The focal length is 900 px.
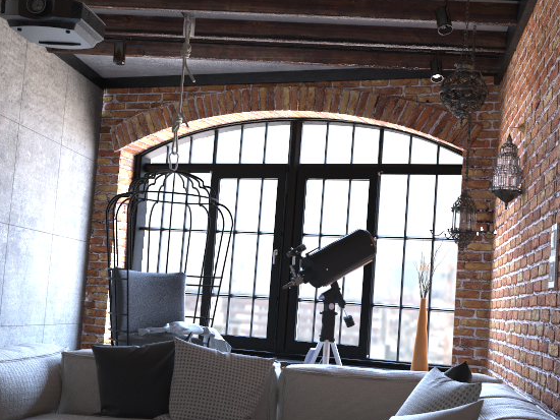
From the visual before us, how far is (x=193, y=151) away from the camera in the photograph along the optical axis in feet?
150

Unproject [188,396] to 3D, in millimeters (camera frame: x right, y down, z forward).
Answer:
(-393, 807, 3926)

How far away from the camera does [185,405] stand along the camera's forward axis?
3.91m

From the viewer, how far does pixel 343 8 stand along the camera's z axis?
520cm

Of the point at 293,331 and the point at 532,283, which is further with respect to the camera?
the point at 293,331

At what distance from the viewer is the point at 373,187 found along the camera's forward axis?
687cm

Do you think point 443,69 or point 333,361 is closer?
point 443,69

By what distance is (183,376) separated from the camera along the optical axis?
3.97 metres

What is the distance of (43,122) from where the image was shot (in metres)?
6.52

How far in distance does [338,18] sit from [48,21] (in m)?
1.69

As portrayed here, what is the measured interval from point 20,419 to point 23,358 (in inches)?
11.2

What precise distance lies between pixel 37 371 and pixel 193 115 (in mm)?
3551

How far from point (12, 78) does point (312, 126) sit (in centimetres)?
4025

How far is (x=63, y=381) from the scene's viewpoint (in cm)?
430

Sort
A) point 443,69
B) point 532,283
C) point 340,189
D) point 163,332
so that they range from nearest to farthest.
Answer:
1. point 532,283
2. point 163,332
3. point 443,69
4. point 340,189

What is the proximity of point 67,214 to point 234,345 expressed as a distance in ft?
5.42

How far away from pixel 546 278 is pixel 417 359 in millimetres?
2647

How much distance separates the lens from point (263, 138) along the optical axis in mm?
45976

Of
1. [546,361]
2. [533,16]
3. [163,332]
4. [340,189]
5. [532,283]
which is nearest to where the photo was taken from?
[546,361]

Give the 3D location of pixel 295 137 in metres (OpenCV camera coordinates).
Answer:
(0.13, -0.57, 7.19)

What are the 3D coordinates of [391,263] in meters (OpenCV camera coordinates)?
(5.55, 2.69, 44.61)

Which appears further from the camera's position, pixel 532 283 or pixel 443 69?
pixel 443 69

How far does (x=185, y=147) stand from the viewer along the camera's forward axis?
151 ft
